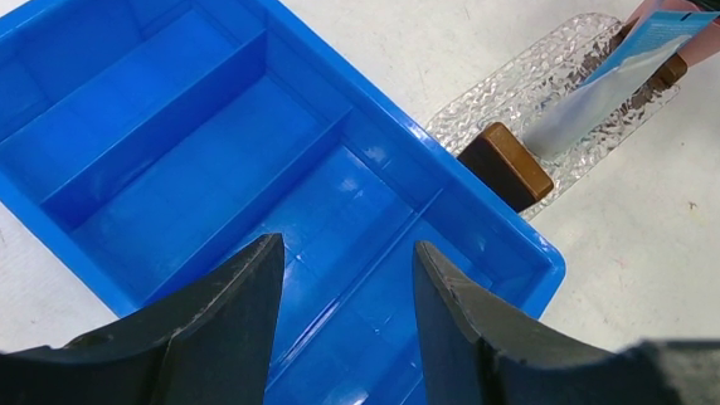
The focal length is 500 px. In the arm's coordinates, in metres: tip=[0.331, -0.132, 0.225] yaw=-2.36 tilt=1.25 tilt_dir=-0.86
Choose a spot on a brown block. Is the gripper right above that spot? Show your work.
Brown block: pixel (506, 166)
Going straight down, the gripper lands at: (297, 320)
Offset right in the image ≈ 0.128 m
Offset up in the image ≈ 0.096 m
Image right, in the arm's axes = (cos(yaw), sin(yaw)) = (cos(-2.36), sin(-2.36)) = (-0.710, -0.704)
Image up, in the arm's axes = (-sin(yaw), cos(yaw)) = (0.704, -0.710)
Move = offset right × image right + offset up × image up = 0.128 × (-0.710, -0.704) + 0.096 × (0.704, -0.710) = (-0.023, -0.158) m
New position = tip + move = (0.331, -0.132) + (-0.023, -0.158) = (0.308, -0.290) m
Distance to move = √((-0.023)² + (-0.158)²) = 0.160 m
Lined up (within 0.02 m)? 0.160 ≥ 0.02, so no
